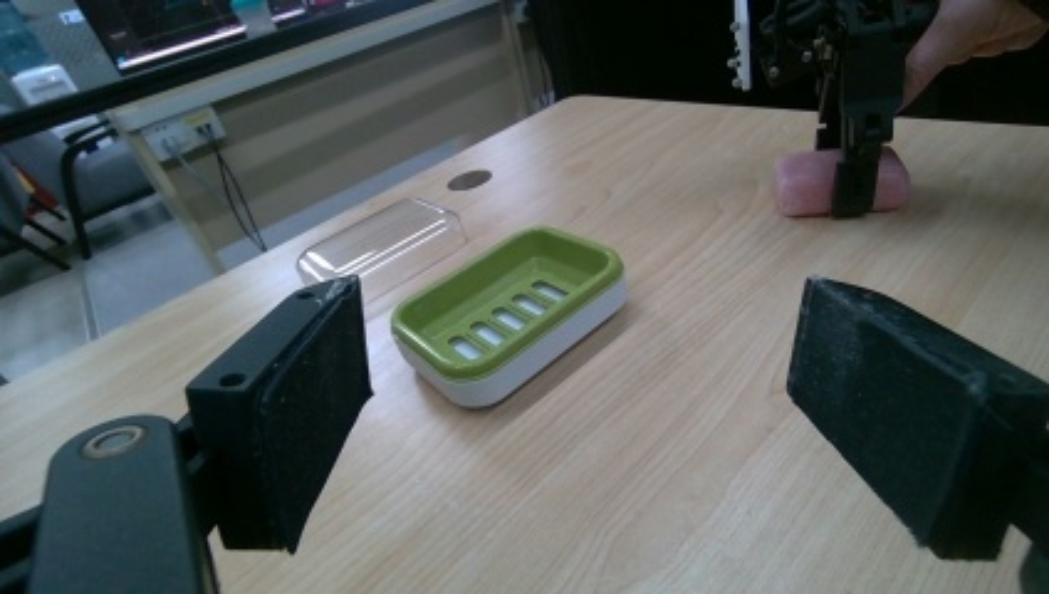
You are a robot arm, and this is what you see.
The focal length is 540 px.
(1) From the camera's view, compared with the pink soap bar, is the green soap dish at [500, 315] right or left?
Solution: left
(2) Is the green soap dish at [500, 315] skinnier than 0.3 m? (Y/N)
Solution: Y
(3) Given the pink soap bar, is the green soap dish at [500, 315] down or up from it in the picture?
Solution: down
